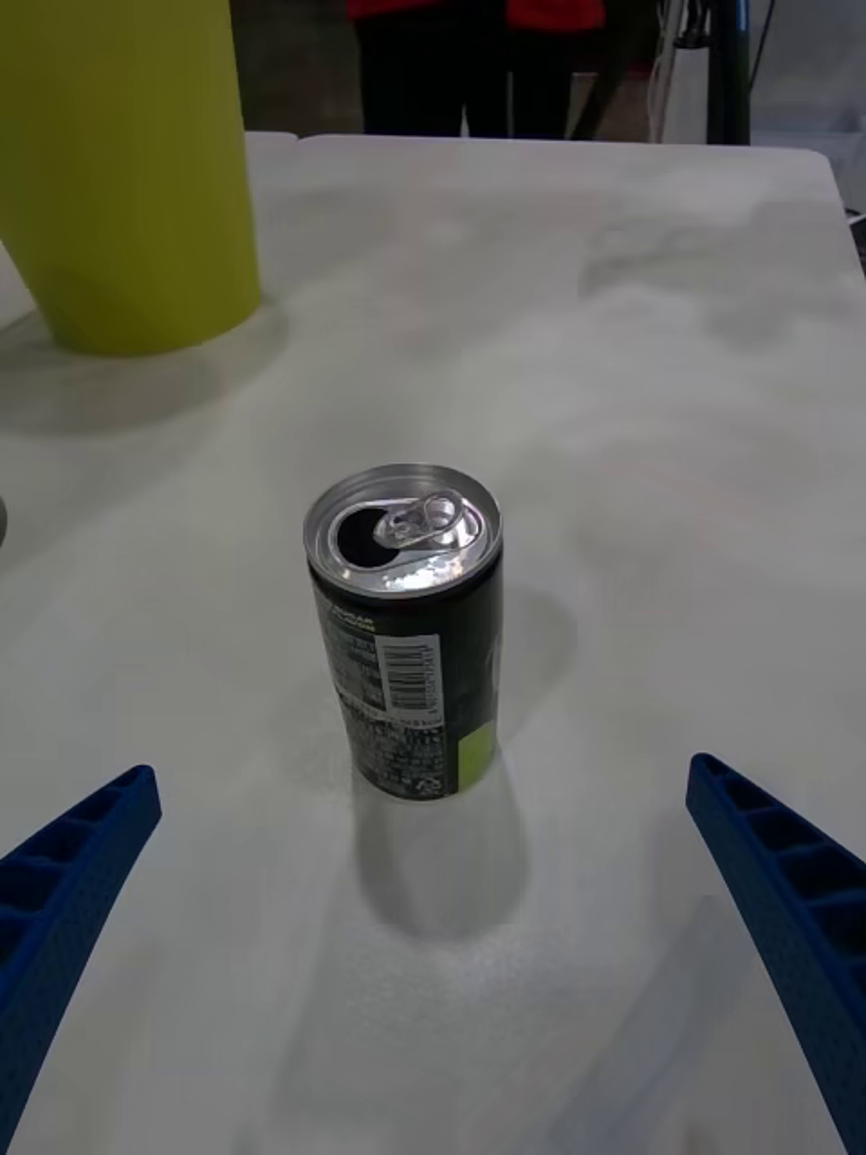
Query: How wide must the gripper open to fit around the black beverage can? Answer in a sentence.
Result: A gripper closing on the black beverage can needs an opening of about 5.0 cm.
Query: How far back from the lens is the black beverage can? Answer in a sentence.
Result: The distance between the lens and the black beverage can is 17.9 cm.
